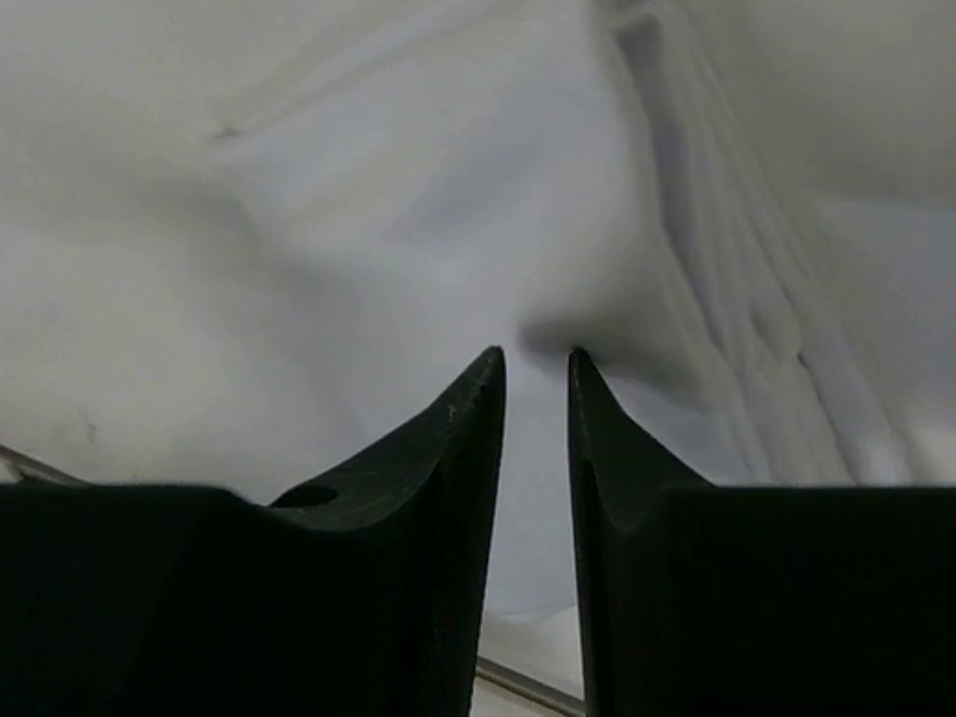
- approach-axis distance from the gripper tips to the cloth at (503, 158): 4.8 cm
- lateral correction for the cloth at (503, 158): left: 0.8 cm
